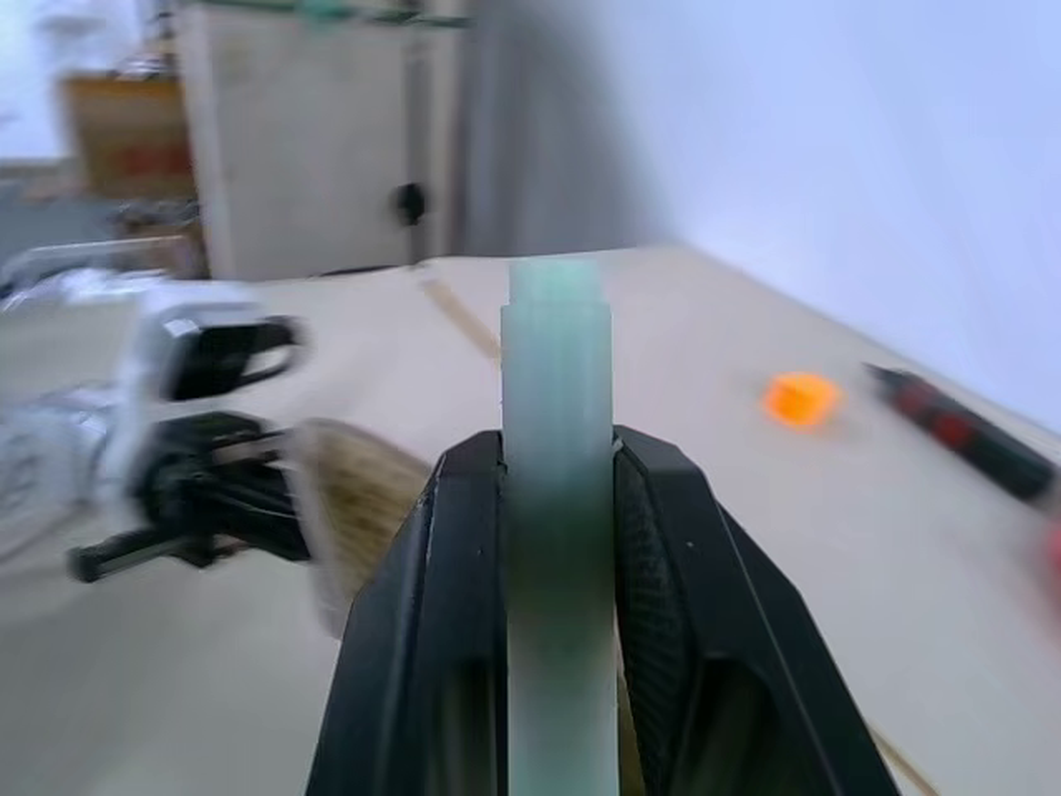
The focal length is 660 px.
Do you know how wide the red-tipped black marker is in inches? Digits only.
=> 1.4
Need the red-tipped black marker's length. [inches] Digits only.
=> 7.1
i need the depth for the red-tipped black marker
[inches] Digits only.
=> 18.3
